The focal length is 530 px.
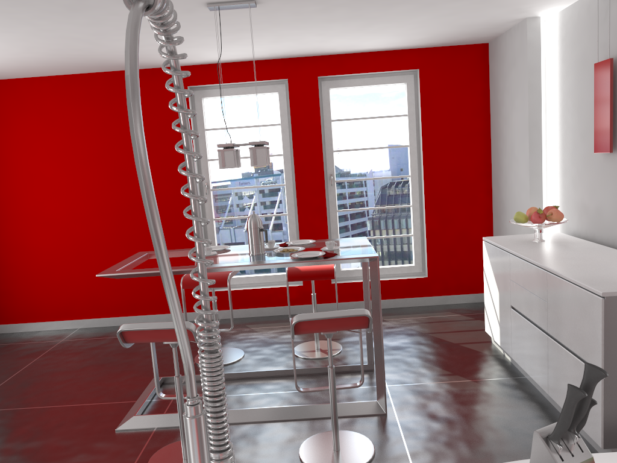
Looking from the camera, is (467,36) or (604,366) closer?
(604,366)

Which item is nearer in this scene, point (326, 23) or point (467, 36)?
point (326, 23)

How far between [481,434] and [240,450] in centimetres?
136

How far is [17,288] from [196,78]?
2897 millimetres

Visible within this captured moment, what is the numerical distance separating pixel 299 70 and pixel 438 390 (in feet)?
10.8

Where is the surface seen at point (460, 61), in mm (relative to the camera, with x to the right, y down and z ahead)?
(1498, -1670, 5261)

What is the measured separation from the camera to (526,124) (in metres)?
4.44

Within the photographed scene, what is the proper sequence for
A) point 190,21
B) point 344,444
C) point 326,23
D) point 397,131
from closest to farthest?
point 344,444 < point 190,21 < point 326,23 < point 397,131

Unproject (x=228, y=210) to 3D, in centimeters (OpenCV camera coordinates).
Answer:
(-84, -22, 561)

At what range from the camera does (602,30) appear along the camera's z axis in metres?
3.59

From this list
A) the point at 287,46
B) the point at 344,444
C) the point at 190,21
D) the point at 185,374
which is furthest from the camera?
the point at 287,46

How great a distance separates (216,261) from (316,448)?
1.26 meters

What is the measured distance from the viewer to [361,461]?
2.80 m

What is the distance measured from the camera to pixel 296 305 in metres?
5.59

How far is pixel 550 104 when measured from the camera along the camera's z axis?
14.6 ft

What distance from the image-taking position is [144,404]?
3.60 meters

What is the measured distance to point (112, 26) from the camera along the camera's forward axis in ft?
12.1

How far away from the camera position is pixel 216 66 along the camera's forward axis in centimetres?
529

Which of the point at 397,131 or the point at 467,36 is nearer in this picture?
the point at 467,36

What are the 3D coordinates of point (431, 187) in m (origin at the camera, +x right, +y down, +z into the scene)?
(1.25, -0.45, 5.43)

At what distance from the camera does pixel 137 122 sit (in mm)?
502

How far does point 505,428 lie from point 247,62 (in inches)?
157

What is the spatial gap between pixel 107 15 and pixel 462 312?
400cm
